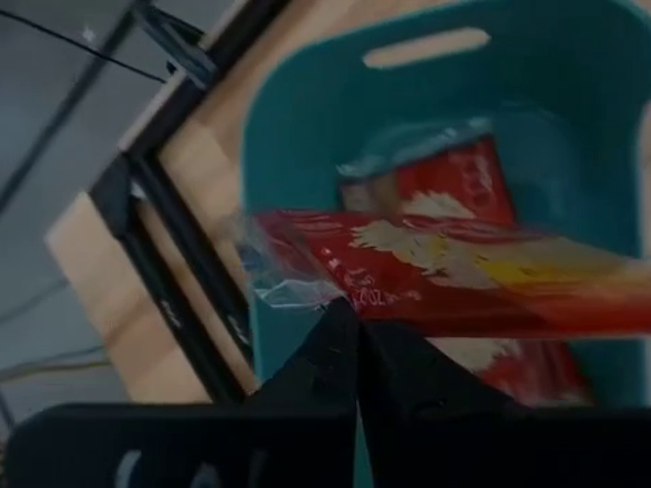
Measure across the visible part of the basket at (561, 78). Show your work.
True span ≈ 17.3 cm
Opposite edges: (263, 84), (638, 127)
Apparent span = √((638 - 263)² + (127 - 84)²) = 377 px
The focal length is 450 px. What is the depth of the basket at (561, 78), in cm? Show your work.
Distance from the camera = focal length · true span / apparent span = 450 · 17.3 / 377 = 20.6 cm
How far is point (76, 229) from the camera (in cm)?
46.3
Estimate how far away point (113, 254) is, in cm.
44.4
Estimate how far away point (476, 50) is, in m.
0.219
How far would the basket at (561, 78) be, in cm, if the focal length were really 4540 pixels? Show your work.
Distance from the camera = focal length · true span / apparent span = 4540 · 17.3 / 377 = 208.3 cm
